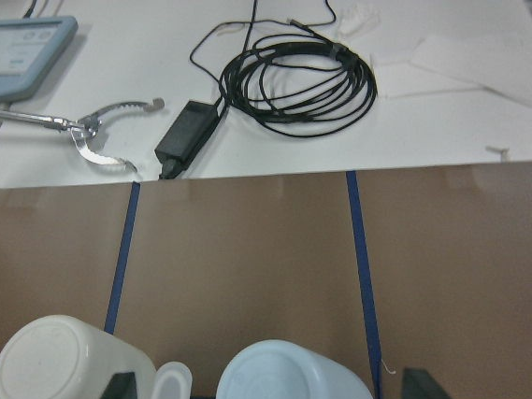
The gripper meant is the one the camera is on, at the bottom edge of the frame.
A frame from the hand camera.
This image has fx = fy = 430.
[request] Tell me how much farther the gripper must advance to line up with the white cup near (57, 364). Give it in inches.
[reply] 2.4 inches
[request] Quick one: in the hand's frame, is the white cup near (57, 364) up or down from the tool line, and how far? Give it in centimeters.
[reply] Down by 2.2 centimeters
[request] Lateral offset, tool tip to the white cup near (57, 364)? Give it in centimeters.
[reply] Left by 10.3 centimeters
